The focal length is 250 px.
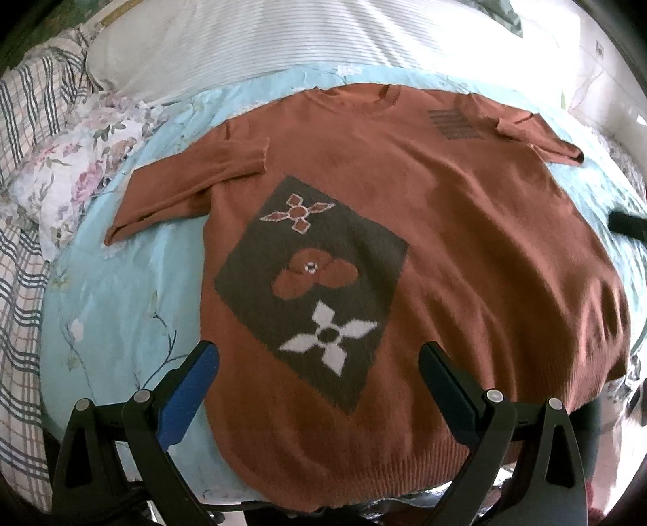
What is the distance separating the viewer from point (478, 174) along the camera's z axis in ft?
0.816

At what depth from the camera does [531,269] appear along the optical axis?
6.27 inches

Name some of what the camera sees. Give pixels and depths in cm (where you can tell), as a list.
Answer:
- rust-brown sweater (464,242): 20.7 cm
- light blue floral sheet (113,304): 21.2 cm
- floral cloth (72,173)
- white striped pillow (282,36)
- plaid blanket (24,242)

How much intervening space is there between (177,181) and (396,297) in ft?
0.998

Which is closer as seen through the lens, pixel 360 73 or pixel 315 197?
pixel 315 197

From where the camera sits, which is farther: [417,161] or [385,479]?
[417,161]

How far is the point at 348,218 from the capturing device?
0.233 meters

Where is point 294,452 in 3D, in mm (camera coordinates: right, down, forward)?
(-17, 124, 138)

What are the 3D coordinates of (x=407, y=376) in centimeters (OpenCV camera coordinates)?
(6.1, 7.2, 15.2)

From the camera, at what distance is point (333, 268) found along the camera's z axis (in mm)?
205

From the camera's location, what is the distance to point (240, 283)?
0.672 feet

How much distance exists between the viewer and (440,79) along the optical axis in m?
0.401

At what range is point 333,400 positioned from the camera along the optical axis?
15.0 centimetres

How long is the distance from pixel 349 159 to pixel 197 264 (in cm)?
20.7

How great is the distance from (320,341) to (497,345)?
0.140 meters

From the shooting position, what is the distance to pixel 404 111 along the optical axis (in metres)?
0.335

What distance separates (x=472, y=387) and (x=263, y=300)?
0.526 feet

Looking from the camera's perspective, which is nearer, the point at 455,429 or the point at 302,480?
the point at 455,429
